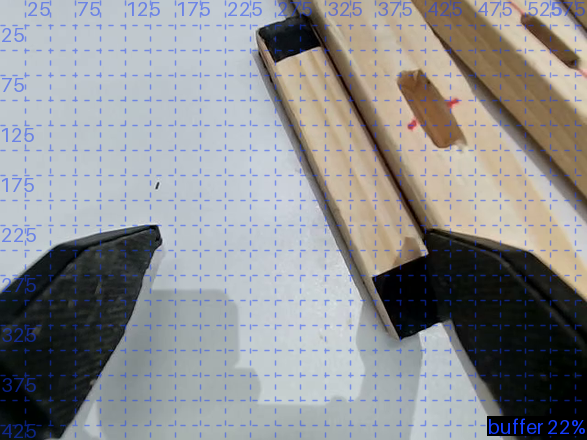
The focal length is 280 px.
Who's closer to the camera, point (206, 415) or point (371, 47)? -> point (206, 415)
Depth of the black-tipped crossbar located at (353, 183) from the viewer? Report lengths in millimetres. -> 108 millimetres
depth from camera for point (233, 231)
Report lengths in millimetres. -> 112 millimetres
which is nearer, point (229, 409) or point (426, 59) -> point (229, 409)
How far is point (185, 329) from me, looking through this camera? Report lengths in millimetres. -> 101 millimetres
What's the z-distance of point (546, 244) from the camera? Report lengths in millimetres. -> 96 millimetres
